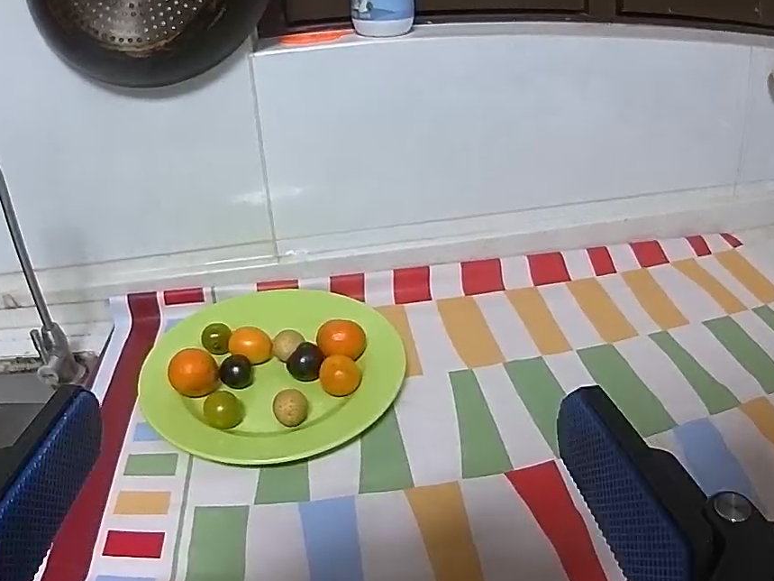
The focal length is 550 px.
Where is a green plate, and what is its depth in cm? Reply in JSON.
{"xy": [258, 444], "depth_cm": 36.7}
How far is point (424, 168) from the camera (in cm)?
53.3
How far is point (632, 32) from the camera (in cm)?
51.2
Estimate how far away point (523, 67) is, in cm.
49.7
